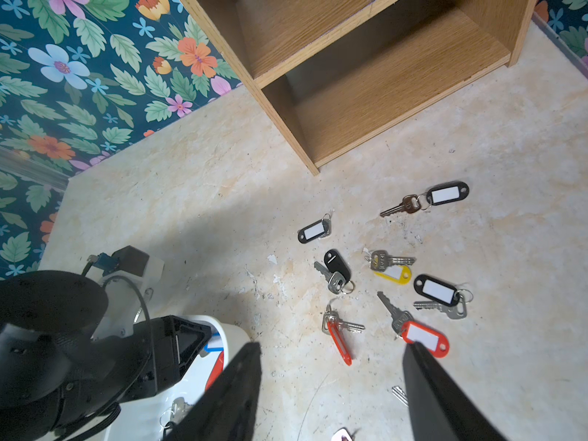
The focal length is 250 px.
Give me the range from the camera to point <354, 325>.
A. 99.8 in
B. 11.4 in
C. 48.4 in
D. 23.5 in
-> B. 11.4 in
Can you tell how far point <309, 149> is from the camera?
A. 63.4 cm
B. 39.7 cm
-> B. 39.7 cm
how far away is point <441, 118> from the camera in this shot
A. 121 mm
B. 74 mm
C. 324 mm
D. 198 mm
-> C. 324 mm
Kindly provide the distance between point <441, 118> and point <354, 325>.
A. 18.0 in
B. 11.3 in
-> B. 11.3 in
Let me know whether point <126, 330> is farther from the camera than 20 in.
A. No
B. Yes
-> A. No
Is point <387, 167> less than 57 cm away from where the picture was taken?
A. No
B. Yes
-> B. Yes
